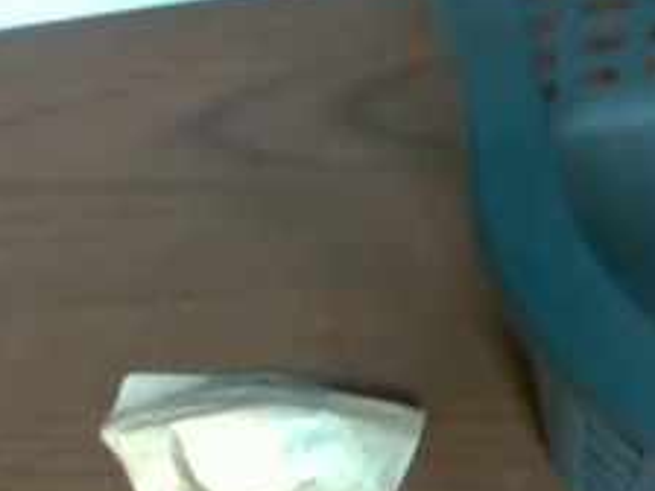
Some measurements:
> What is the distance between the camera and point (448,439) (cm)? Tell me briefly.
Depth: 44.8cm.
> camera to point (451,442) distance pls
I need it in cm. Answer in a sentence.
I'd say 44.7cm.
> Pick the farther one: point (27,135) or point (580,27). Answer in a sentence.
I think point (27,135).
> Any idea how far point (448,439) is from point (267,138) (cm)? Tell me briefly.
Straight line: 20.5cm.
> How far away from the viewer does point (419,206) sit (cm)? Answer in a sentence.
Point (419,206) sits about 51.5cm away.
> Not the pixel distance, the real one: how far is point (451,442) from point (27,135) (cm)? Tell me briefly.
approx 31.4cm
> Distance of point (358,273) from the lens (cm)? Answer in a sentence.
The depth is 49.9cm.
